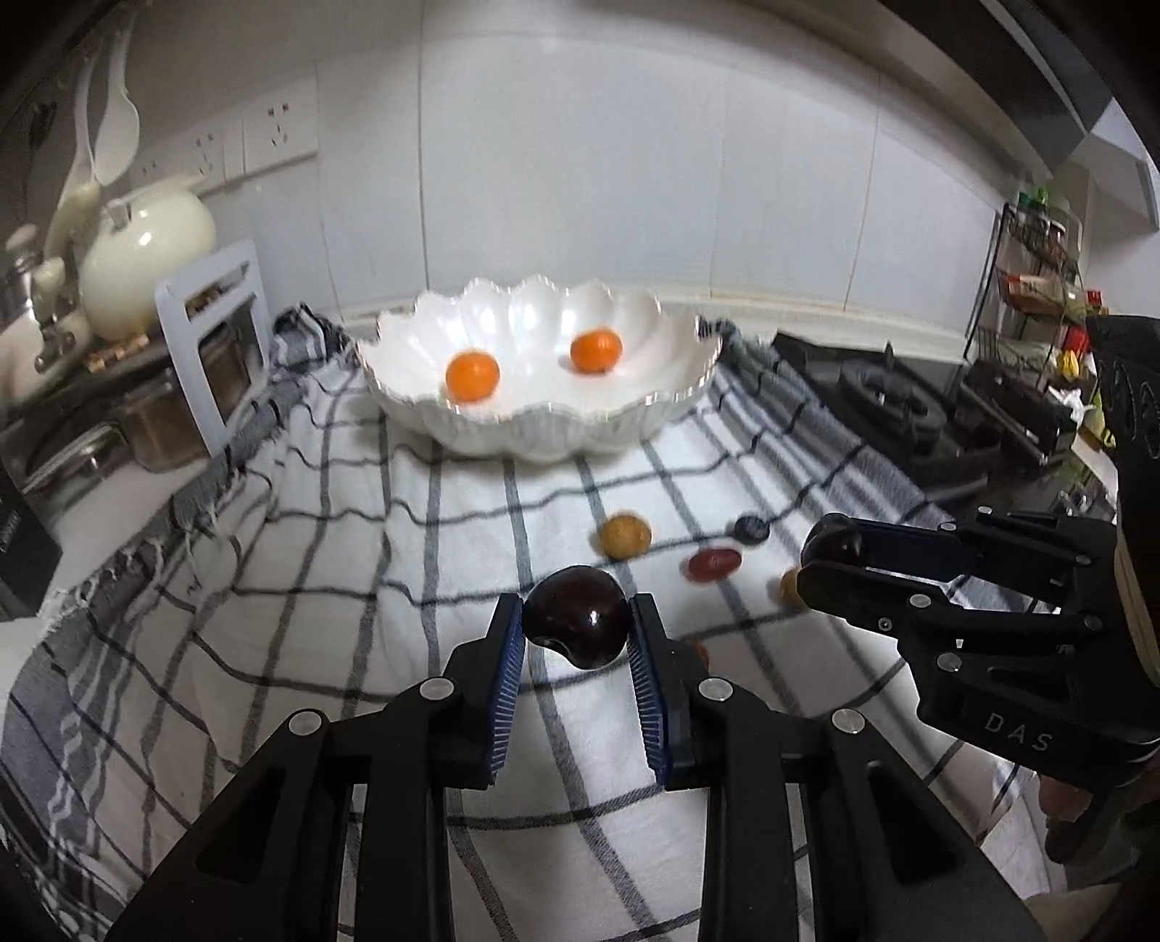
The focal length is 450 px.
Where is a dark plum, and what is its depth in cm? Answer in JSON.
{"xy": [576, 627], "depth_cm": 11.0}
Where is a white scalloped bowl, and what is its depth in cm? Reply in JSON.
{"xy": [540, 428], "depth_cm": 24.0}
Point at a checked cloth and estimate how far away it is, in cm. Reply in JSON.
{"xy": [326, 580], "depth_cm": 22.3}
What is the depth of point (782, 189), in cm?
42.1
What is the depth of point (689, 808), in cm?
14.4
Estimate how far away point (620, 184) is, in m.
0.398
